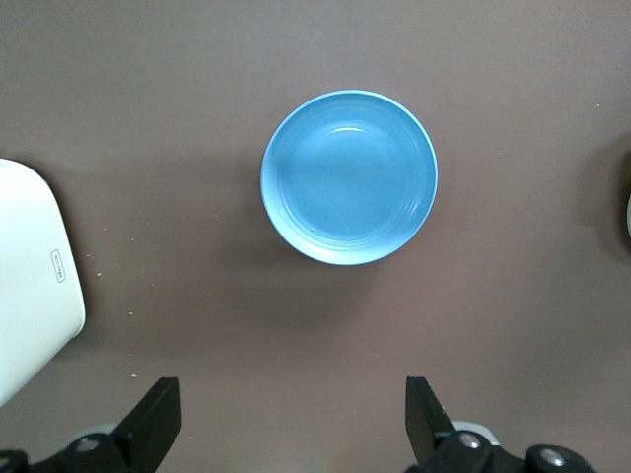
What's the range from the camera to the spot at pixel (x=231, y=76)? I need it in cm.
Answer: Around 40.7 cm.
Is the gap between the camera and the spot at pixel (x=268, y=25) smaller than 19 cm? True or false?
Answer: False.
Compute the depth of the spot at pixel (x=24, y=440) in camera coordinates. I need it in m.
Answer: Around 0.565 m.
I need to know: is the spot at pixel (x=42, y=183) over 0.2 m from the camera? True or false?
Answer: True.
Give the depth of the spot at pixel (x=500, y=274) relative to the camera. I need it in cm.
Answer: Around 50.8 cm.
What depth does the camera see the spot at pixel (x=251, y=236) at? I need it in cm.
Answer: Around 47.2 cm.
